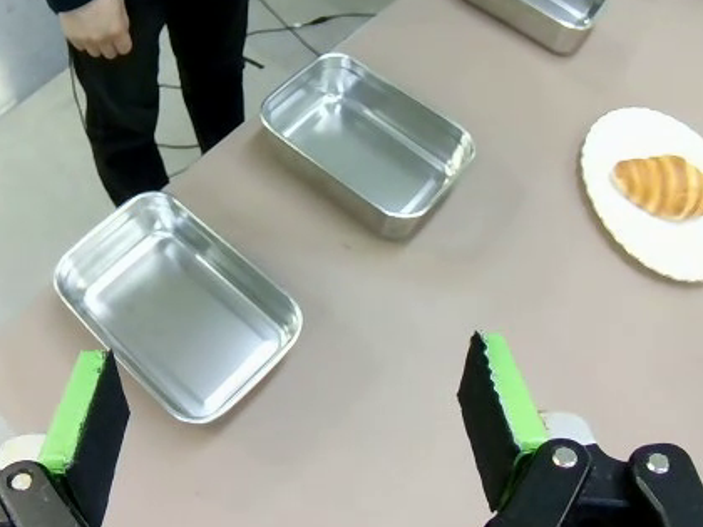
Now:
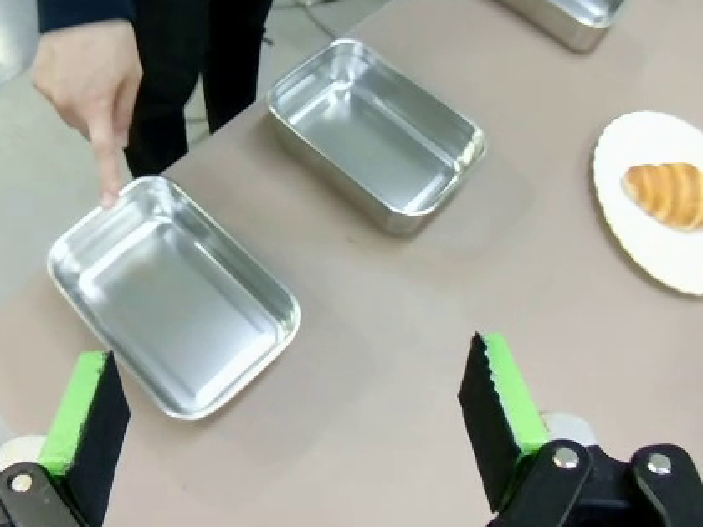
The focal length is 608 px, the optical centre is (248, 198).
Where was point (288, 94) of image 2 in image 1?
[280, 108]
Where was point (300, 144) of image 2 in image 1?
[294, 156]
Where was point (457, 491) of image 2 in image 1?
[465, 484]
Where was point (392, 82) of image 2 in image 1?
[381, 93]
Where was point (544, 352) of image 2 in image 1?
[543, 345]
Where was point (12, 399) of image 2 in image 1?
[23, 414]
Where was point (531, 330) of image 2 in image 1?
[529, 324]
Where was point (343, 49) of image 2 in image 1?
[332, 62]
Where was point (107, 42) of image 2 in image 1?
moved
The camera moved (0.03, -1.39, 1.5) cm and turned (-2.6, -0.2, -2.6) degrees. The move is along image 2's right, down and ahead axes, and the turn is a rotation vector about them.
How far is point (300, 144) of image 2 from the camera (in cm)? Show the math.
In image 1: (294, 156)
Lens distortion: small
Corrected for the turn = (294, 156) rotated by (2.6, 0.2, 2.6) degrees = (299, 130)
Disparity in y = 130 - 144 = -14 px
Pixels from centre = 130 - 198 = -68 px
Depth = (focal length · move down - pixels from centre · move ahead) / disparity = (608 · (-1.39) - (-68) · 1.5) / (-14) = (-845.12 - (-102)) / (-14) = -743.12 / (-14) = 53.1 cm
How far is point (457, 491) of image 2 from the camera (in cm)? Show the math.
In image 1: (465, 484)
Lens distortion: too large to triangulate
Estimated depth ≈ 41.8 cm
